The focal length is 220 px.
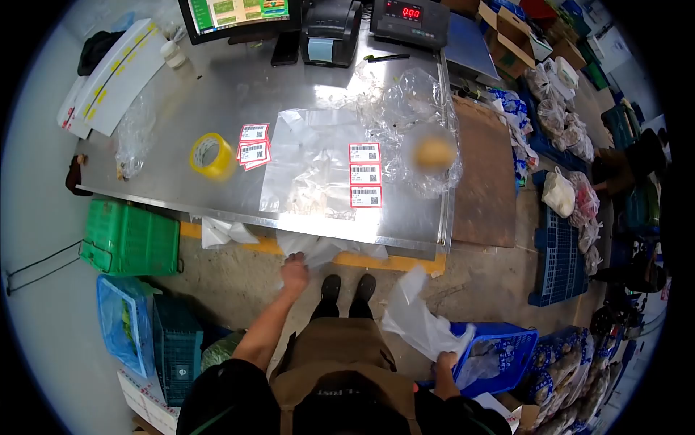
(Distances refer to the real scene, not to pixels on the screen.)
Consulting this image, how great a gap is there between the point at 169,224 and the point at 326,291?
1.108 metres

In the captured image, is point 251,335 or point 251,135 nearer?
point 251,335

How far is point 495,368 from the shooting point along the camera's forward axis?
988mm

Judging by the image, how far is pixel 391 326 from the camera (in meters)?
0.865

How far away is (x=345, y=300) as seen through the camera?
1229 millimetres

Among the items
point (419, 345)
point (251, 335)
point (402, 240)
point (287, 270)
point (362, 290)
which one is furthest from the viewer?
point (362, 290)

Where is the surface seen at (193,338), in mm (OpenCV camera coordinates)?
(-708, 576, 804)

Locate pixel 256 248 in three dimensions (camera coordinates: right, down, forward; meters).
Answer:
(-0.491, 0.172, 1.274)

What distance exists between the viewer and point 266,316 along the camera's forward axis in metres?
0.417

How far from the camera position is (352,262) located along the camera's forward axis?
1273 mm

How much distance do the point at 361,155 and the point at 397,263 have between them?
0.927 metres

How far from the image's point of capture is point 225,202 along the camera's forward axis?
0.483 m

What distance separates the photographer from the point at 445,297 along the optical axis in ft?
4.144

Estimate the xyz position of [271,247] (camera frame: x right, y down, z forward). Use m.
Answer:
(-0.396, 0.166, 1.285)

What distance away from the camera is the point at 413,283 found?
2.465 ft

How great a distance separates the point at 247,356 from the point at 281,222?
29.5 cm

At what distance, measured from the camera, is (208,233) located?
673mm

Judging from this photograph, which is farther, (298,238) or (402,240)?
(298,238)

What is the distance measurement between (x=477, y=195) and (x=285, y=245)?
0.718 meters

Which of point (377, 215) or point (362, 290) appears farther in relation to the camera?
point (362, 290)

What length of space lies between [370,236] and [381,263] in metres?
0.850

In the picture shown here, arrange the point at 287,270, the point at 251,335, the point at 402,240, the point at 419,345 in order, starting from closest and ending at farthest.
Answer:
1. the point at 251,335
2. the point at 402,240
3. the point at 287,270
4. the point at 419,345

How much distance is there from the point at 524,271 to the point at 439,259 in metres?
0.866
